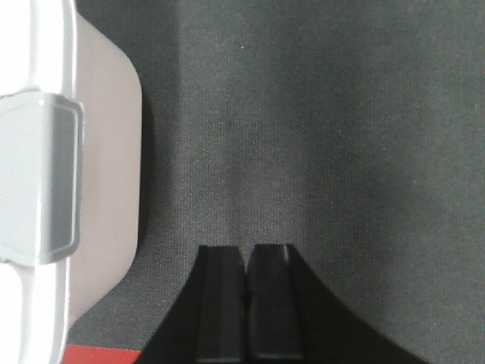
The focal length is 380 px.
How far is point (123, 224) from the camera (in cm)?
24.4
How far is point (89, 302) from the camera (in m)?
0.211
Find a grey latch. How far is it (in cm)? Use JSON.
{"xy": [41, 124], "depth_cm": 14.5}
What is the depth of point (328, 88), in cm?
27.6
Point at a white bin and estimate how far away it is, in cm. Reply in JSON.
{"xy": [71, 92], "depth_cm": 15.6}
